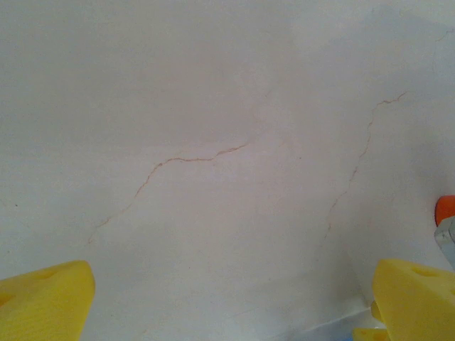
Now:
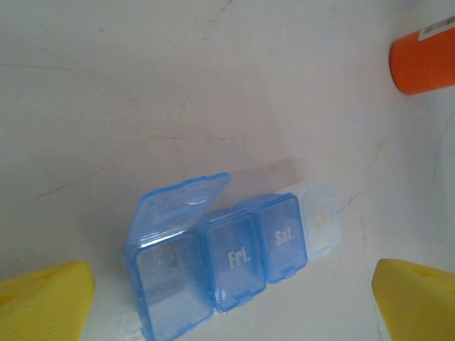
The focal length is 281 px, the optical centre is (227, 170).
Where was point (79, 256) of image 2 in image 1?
out of view
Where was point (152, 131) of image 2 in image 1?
[294, 330]
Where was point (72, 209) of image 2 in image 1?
out of view
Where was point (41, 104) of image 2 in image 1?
[248, 332]
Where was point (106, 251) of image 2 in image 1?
out of view
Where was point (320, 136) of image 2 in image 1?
hidden
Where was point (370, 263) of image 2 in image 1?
out of view
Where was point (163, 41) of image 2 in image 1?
[297, 273]
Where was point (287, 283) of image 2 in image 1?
out of view
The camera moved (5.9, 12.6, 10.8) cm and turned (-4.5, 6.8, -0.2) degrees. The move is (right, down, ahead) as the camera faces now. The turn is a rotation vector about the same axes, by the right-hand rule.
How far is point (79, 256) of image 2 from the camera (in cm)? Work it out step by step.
Match in image 1: out of view, so can't triangulate
Depth ~ 10.7 cm
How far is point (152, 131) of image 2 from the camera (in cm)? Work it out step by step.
Match in image 1: (294, 330)
Lens distortion: small
Corrected for the turn = (294, 330) rotated by (4.5, -6.8, 0.2) degrees = (257, 299)
Parallax in y = 299 - 131 = 168 px
Pixels from centre = 299 - 170 = 129 px
Depth = (focal length * move down - pixels from centre * move ahead) / parallax = (281 * 12.6 - 129 * 10.8) / 168 = (3540.6 - 1393.2) / 168 = 2147.4 / 168 = 12.8 cm
